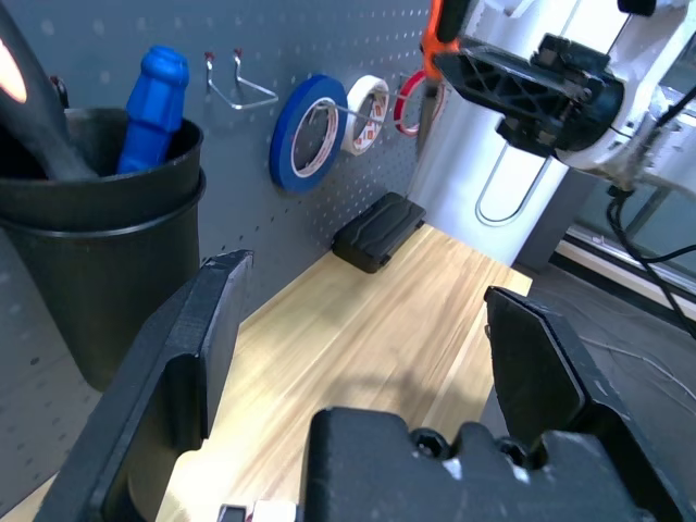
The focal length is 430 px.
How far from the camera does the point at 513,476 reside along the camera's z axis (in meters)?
0.062

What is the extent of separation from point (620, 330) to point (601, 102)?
179.6 cm

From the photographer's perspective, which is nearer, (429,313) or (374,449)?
(374,449)

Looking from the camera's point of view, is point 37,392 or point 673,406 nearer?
point 37,392

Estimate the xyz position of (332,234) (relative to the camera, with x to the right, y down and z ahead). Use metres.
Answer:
(-0.016, -0.043, 0.599)

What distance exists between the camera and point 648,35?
24.9cm

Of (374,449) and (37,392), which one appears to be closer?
(374,449)

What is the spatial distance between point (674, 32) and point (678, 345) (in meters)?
1.934

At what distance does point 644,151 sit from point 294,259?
1.180 feet

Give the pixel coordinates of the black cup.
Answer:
(98, 219)

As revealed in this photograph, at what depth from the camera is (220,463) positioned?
0.396 m

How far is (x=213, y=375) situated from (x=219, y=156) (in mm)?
264

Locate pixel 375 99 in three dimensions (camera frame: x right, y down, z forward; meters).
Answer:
(0.038, -0.194, 0.502)

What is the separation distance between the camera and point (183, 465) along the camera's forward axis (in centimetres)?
38.8

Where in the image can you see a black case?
(376, 232)

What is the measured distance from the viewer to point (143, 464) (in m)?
0.068

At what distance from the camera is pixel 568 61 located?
24.6 centimetres

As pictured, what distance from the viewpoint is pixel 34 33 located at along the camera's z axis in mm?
186

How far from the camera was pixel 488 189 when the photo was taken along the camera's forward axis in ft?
3.361
